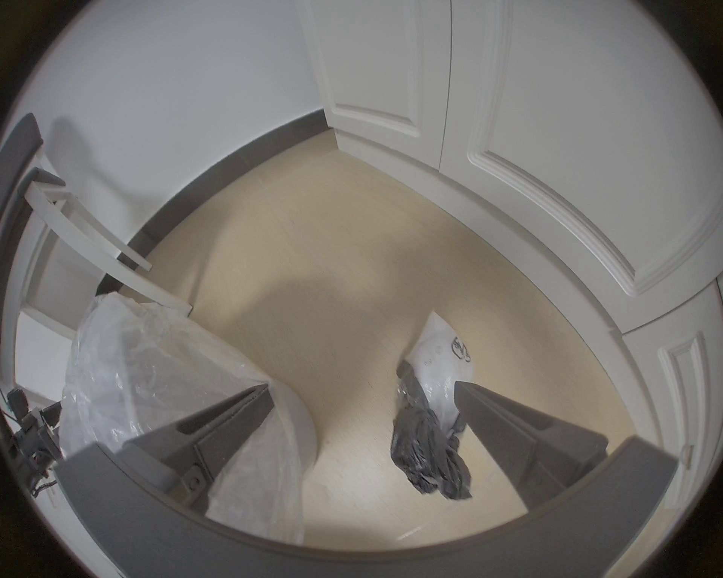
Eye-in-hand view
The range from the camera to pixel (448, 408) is 17.2 cm.
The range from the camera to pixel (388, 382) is 25.0 cm.
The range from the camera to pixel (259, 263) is 37.3 cm.
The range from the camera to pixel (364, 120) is 34.2 cm.
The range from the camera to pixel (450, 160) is 26.2 cm.
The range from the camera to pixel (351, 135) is 43.7 cm.
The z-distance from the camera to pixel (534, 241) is 22.7 cm.
